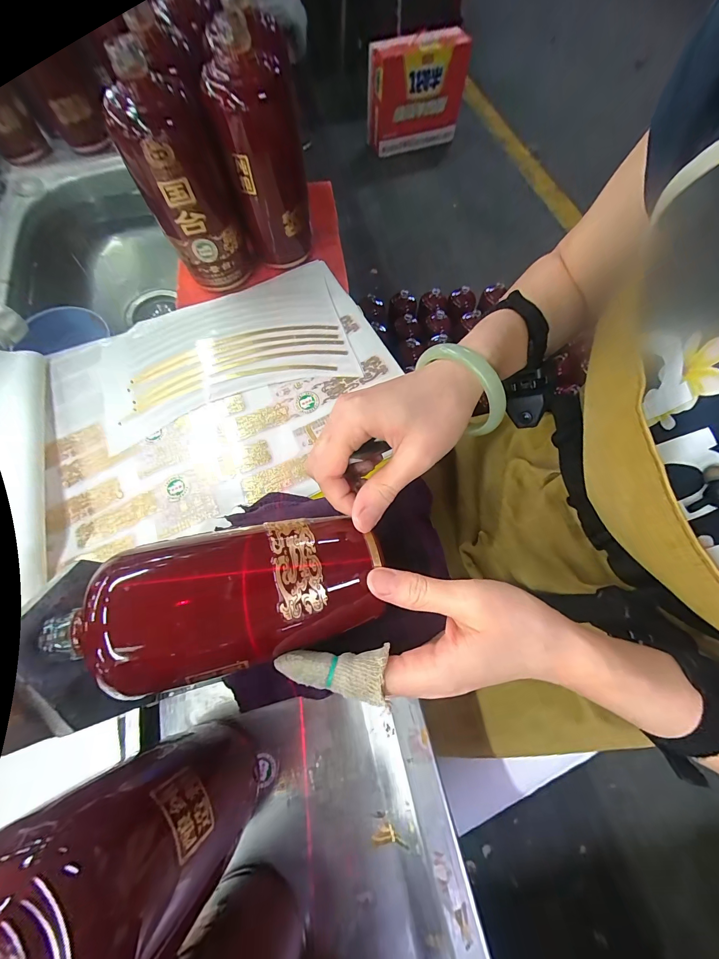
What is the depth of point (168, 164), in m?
0.316
